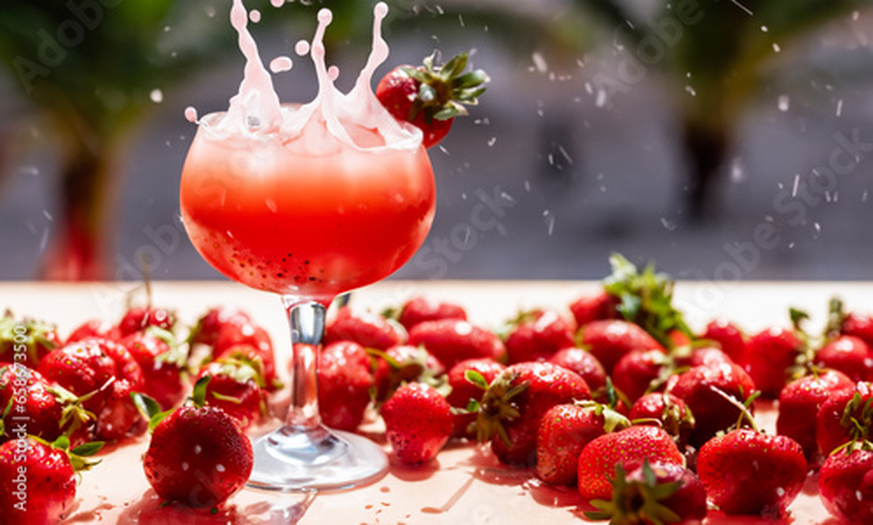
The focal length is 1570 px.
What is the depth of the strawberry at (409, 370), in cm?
68.2
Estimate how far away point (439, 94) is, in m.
0.626
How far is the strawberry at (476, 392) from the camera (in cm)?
65.5
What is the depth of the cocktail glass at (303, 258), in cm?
59.8
